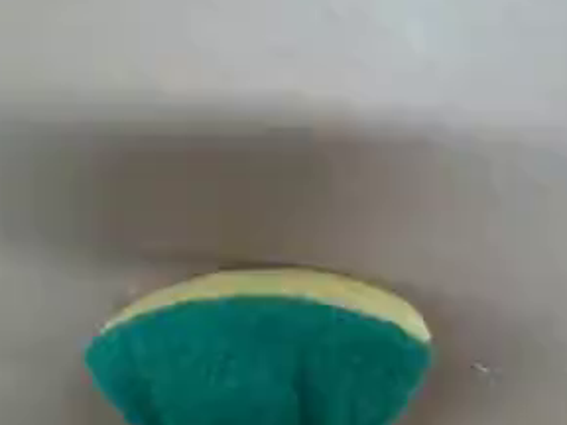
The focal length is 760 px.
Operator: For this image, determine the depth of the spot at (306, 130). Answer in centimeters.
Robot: Around 16.5 cm.
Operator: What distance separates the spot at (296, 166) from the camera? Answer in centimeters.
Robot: Around 16.6 cm.
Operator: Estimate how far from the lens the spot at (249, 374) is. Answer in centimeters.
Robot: Around 13.2 cm.
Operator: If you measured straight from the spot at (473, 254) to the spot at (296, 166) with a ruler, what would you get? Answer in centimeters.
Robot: Around 4.4 cm.
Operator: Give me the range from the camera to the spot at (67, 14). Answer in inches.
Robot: Around 6.4 in.
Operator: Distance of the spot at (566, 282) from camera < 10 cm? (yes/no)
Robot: No.
